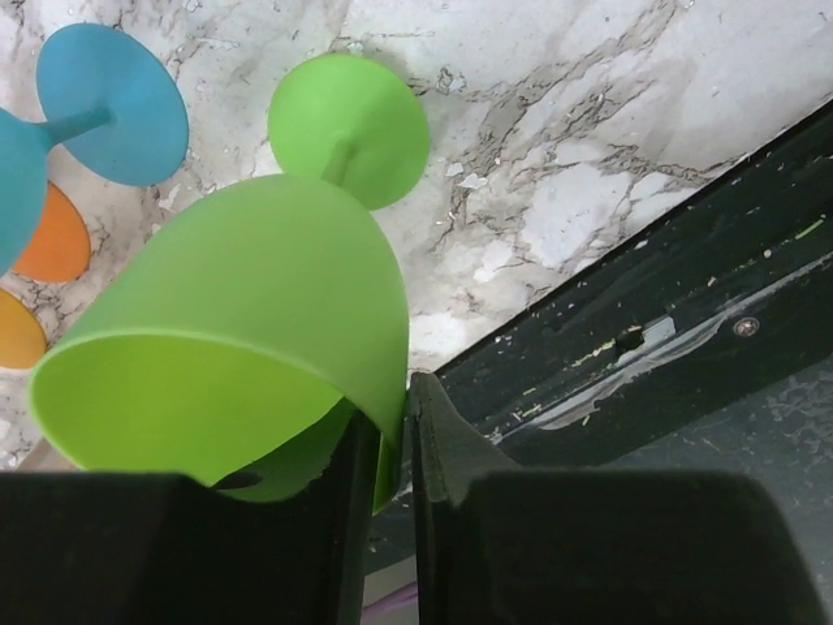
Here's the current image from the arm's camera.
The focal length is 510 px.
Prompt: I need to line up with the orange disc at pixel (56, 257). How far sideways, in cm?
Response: 20.7 cm left

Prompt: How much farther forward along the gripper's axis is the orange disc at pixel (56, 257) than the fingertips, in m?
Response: 0.139 m

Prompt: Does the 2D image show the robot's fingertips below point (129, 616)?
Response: no

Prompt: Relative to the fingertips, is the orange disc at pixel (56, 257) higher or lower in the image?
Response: higher

